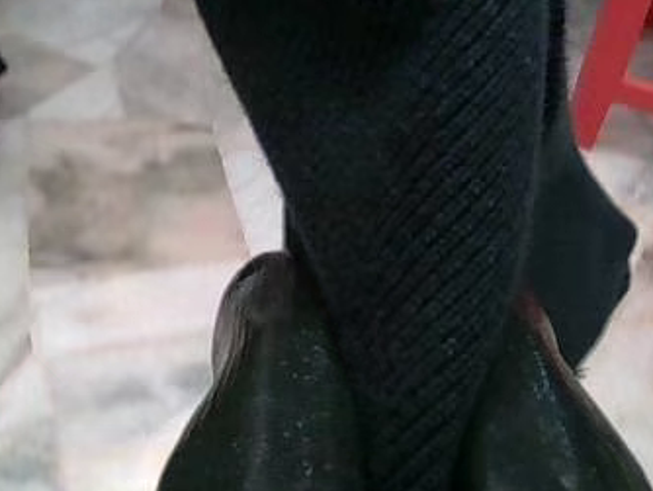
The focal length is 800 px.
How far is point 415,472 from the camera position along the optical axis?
0.196 ft

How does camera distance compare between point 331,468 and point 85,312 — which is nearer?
point 331,468

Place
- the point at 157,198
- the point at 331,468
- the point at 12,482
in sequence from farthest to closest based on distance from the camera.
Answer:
the point at 157,198, the point at 12,482, the point at 331,468

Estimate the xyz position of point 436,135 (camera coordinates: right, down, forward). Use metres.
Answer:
(0.009, -0.009, 0.063)

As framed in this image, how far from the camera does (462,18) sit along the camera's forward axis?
62mm

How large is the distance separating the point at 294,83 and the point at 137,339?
94.9cm

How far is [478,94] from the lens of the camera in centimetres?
6.2

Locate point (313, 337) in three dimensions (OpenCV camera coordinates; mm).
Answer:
(-1, 7, 64)

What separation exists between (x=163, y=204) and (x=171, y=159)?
85 mm

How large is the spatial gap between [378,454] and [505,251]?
0.02 meters

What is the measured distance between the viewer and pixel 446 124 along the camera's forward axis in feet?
0.20

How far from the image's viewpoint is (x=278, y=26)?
0.07 meters

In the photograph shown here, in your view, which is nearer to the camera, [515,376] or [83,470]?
[515,376]

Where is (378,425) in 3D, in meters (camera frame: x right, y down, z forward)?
(0.004, 0.014, 0.061)

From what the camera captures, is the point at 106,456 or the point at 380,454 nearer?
the point at 380,454

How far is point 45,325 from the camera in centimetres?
100.7

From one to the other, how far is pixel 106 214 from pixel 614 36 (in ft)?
2.38

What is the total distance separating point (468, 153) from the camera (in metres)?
0.06

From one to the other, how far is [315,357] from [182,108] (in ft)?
3.93

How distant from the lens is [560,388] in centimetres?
6.1

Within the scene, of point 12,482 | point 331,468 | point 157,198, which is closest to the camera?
point 331,468

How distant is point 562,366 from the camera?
6.3 centimetres
